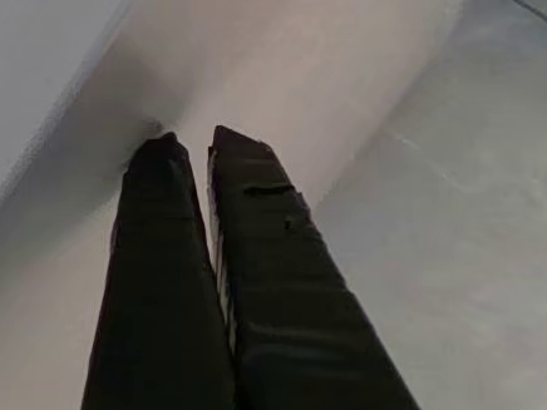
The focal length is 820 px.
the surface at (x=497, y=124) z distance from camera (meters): 0.784
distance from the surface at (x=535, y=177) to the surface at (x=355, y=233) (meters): 0.167
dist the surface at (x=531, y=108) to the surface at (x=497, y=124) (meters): 0.031
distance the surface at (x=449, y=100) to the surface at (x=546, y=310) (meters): 0.211
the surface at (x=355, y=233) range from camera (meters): 0.812
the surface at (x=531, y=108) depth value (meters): 0.778
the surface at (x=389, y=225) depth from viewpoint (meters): 0.809
